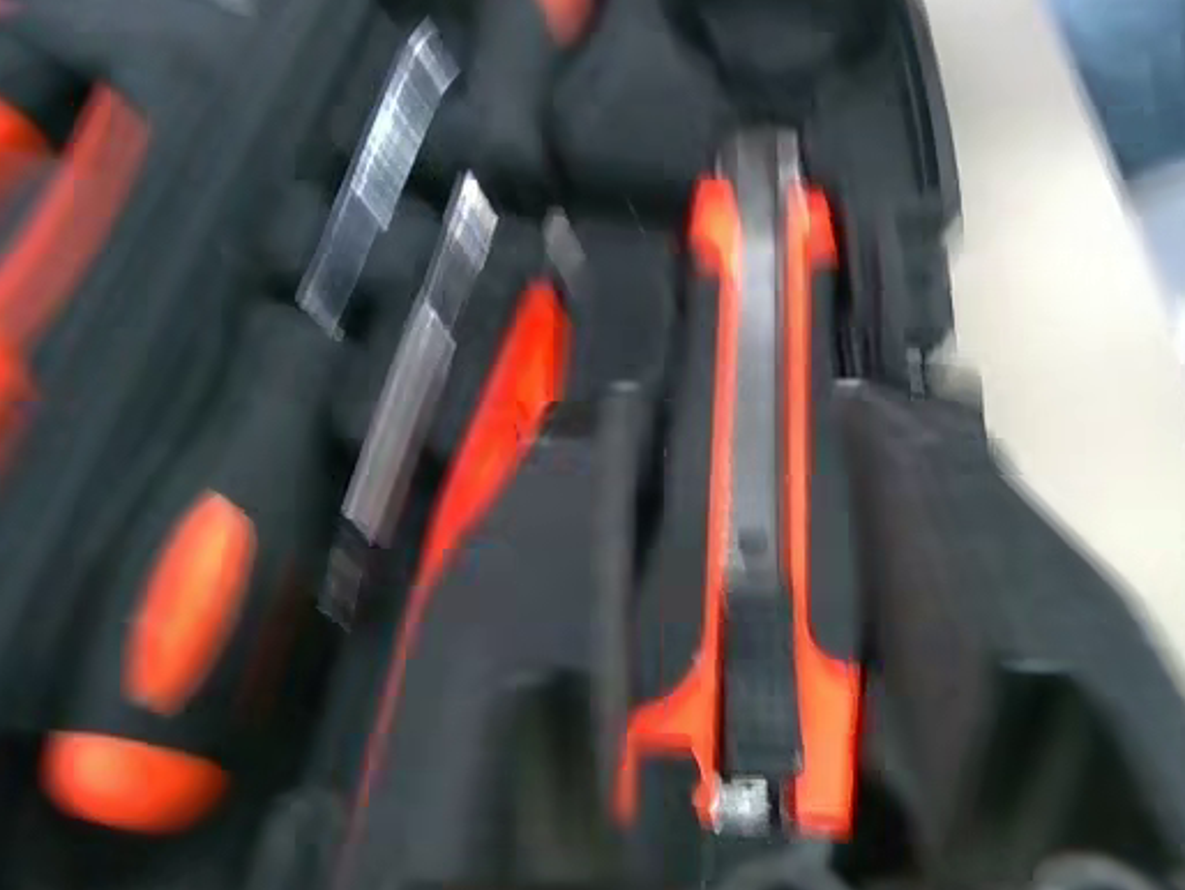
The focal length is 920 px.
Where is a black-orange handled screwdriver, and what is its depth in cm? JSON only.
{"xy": [210, 596], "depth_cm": 13.1}
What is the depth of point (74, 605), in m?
0.132
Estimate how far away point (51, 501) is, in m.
0.136
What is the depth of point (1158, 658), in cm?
6.1
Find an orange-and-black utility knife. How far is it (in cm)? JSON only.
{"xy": [748, 685], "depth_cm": 13.3}
